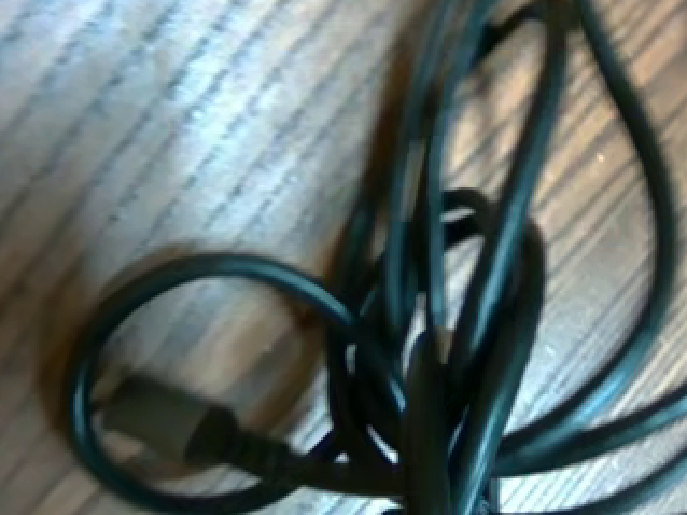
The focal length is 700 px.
camera-to-spot at (216, 291) distance (millimeters)	139
direct distance the spot at (41, 229)–the spot at (278, 182) (millimeters)	42
real distance the spot at (281, 427) to the spot at (470, 175) (millimeters)	68
the spot at (41, 229) camera depth (millimeters)	128
the spot at (216, 291) distance from the spot at (50, 87) (millimeters)	44
camera-to-spot at (281, 427) distance (millimeters)	147
